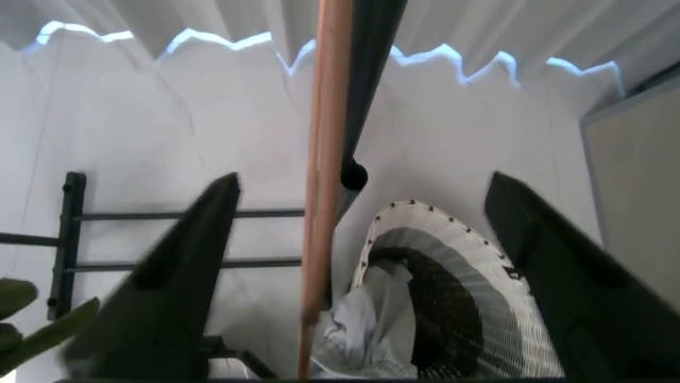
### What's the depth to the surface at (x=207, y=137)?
1051 millimetres from the camera.

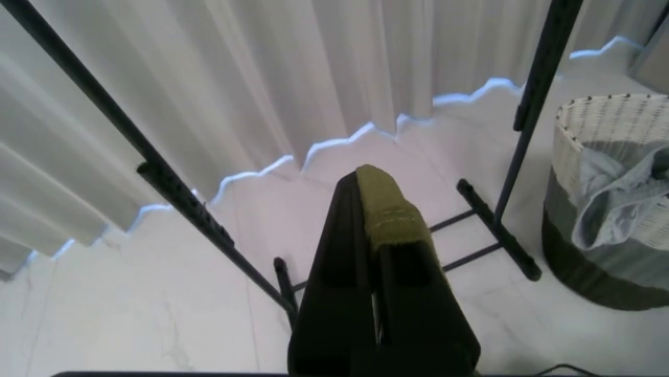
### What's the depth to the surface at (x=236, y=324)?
1090 millimetres from the camera.

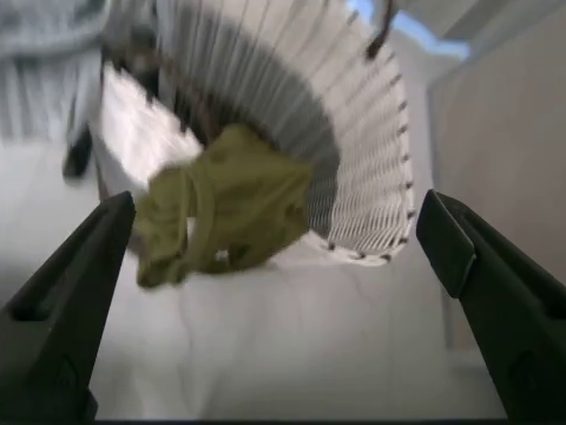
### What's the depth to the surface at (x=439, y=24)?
1218 millimetres from the camera.

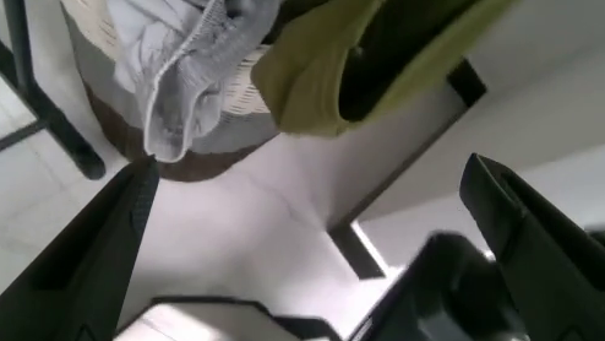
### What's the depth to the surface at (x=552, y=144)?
575 millimetres from the camera.

